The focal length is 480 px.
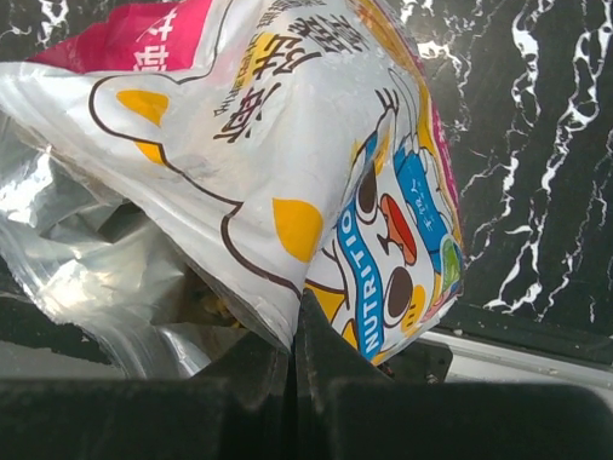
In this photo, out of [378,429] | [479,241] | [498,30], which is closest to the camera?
[378,429]

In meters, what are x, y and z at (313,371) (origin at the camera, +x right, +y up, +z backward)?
(0.001, -0.024, -0.082)

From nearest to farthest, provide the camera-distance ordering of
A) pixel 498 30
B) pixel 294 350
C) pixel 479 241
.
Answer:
pixel 294 350 < pixel 498 30 < pixel 479 241

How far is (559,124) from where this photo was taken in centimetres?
40.6

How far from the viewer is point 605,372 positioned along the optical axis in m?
0.47

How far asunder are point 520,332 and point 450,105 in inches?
9.14

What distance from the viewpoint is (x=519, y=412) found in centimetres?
3.2

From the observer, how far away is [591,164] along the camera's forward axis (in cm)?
41.5

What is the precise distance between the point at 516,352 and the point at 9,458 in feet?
1.66

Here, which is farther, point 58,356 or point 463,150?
point 58,356

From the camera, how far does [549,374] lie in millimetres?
475

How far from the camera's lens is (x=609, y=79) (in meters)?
0.40

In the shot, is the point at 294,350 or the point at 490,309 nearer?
the point at 294,350

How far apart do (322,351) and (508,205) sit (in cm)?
38.1

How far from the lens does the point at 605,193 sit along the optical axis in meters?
0.42

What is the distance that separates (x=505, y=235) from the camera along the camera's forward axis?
1.426 feet

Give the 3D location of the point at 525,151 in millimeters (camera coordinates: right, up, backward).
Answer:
(189, 68, -413)

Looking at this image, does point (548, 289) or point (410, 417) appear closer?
point (410, 417)

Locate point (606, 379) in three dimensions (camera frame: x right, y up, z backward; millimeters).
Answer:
(300, -150, -473)

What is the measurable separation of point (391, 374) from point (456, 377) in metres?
0.07

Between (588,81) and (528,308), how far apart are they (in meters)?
0.21

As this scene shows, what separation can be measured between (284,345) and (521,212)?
0.39 meters

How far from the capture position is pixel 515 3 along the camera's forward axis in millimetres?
381
